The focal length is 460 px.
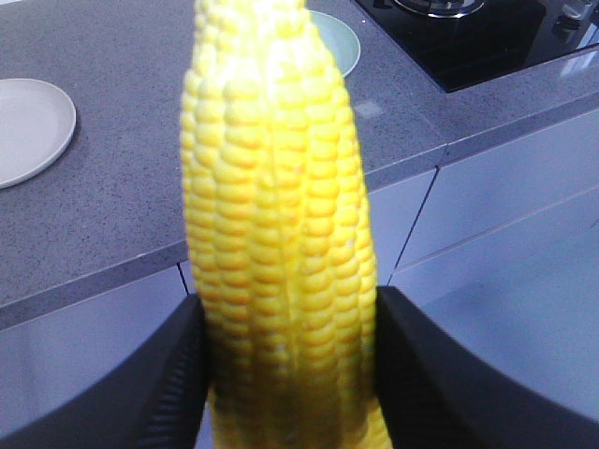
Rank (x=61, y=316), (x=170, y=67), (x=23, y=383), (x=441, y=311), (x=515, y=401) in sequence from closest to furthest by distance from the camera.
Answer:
1. (x=515, y=401)
2. (x=61, y=316)
3. (x=23, y=383)
4. (x=170, y=67)
5. (x=441, y=311)

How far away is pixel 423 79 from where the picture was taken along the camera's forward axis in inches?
26.76

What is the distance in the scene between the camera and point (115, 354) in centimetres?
63.6

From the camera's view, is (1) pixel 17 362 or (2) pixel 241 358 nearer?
(2) pixel 241 358

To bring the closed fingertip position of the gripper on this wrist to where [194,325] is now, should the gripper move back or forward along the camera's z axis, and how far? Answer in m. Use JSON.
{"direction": "back", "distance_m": 0.023}

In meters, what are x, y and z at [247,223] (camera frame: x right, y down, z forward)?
(-0.008, 0.004, 0.090)

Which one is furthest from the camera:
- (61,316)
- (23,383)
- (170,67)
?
(170,67)

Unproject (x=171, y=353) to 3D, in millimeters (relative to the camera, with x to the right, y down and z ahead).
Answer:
(-22, 28, 87)

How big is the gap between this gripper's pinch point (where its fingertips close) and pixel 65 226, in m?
0.462

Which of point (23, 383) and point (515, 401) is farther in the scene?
point (23, 383)

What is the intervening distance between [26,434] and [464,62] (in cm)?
74.5

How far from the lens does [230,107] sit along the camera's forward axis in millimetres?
86

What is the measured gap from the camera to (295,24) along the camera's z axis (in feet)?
0.290

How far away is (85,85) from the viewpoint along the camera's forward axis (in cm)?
64.8

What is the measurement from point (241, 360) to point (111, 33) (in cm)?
75.6

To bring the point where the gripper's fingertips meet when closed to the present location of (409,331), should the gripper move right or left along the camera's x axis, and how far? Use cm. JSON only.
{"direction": "right", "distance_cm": 2.3}

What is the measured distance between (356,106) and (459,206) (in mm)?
286

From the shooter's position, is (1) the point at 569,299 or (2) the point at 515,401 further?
(1) the point at 569,299

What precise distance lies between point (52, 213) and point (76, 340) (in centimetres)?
16.1

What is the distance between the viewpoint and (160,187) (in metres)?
0.543

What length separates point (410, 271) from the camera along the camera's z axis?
0.945 metres

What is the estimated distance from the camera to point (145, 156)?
57.1 centimetres

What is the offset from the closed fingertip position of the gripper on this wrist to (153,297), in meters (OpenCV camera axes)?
(-0.168, 0.085, 0.445)

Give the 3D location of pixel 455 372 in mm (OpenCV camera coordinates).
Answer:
(28, 28, 78)

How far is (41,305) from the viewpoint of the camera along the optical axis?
480mm

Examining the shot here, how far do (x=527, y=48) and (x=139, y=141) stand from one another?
59.9 centimetres

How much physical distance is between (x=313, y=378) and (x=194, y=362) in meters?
0.026
